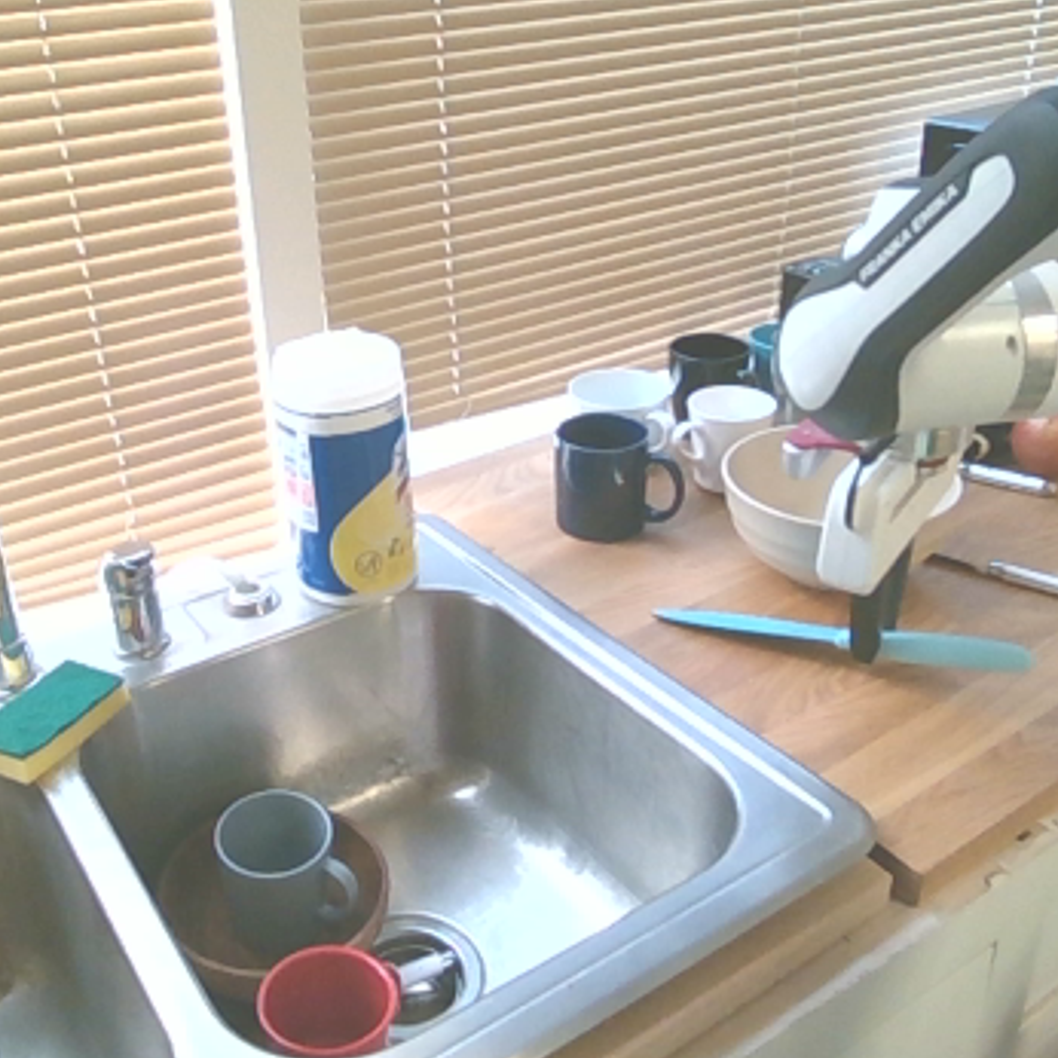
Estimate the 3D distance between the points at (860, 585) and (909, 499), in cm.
8.5
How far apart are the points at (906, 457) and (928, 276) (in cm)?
23.0
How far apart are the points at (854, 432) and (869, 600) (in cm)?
23.6
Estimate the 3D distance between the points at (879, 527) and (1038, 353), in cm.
15.3
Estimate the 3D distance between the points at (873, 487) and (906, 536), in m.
0.083
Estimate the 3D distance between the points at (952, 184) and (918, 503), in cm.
32.6
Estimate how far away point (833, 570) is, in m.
0.781
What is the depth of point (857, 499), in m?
0.760
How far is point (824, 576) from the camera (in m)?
0.786
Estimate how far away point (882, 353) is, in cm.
62.7
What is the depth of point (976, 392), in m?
0.662
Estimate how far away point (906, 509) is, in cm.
80.9
